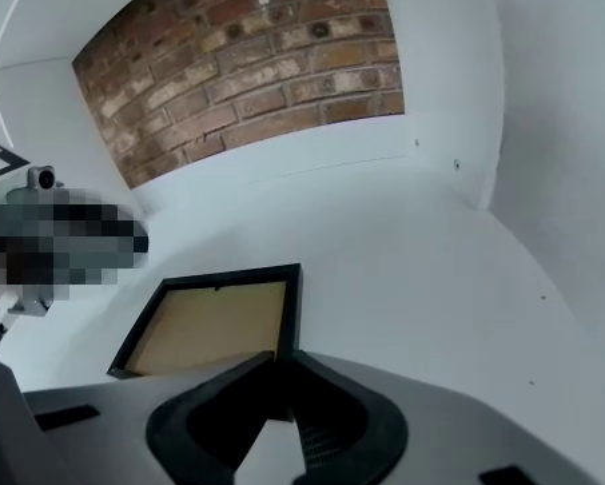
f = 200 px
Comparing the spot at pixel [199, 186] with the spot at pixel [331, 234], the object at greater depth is the spot at pixel [199, 186].
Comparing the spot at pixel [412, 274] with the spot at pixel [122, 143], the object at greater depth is the spot at pixel [122, 143].
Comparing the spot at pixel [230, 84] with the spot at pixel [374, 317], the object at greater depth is the spot at pixel [230, 84].
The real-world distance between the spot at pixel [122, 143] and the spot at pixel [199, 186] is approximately 351 millimeters.
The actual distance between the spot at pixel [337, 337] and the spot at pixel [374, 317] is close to 31 millimeters.
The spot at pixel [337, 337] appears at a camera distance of 129 millimeters.
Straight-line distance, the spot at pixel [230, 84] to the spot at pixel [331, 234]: 439 millimeters.
